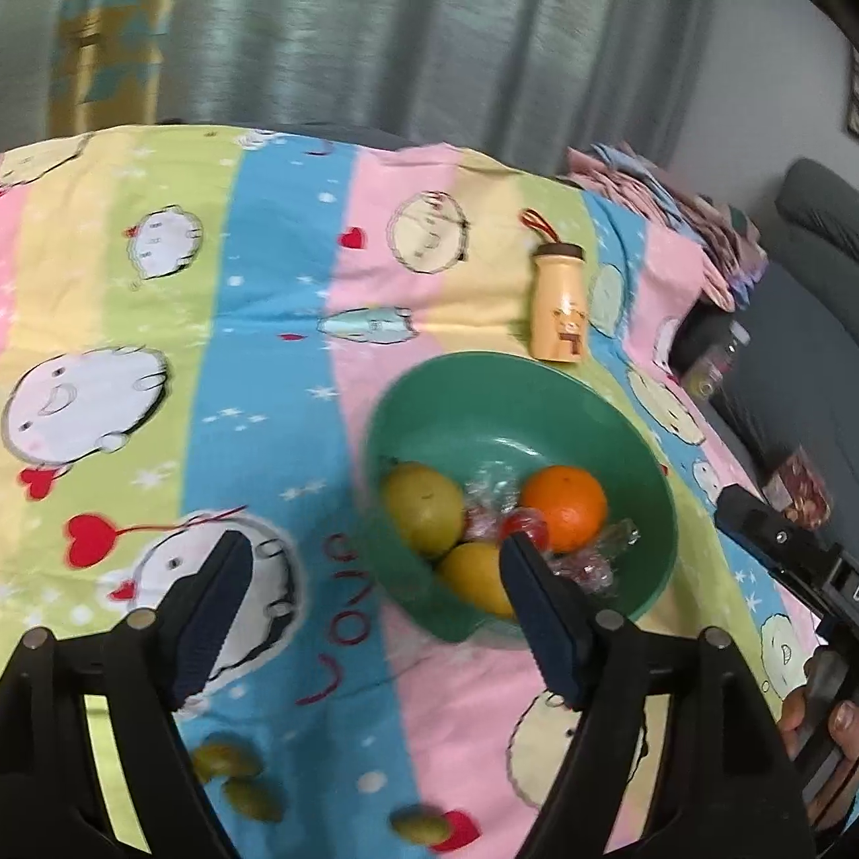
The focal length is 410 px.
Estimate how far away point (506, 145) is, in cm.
78.3
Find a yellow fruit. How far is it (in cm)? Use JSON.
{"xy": [476, 575], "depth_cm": 19.9}
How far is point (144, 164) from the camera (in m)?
0.292
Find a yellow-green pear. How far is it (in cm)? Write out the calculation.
Pixel: (424, 506)
Opposite edges: (389, 472), (459, 541)
Size in the image = √((459 - 389)² + (541 - 472)²) = 98 px
Real size ≈ 5.7 cm
Depth = focal length × real size / size in the image = 410 × 5.7 / 98 = 23.8 cm
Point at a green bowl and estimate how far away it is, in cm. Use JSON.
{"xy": [519, 410], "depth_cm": 30.5}
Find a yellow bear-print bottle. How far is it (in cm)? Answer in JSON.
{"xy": [561, 301], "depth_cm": 40.6}
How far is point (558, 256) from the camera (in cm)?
39.7
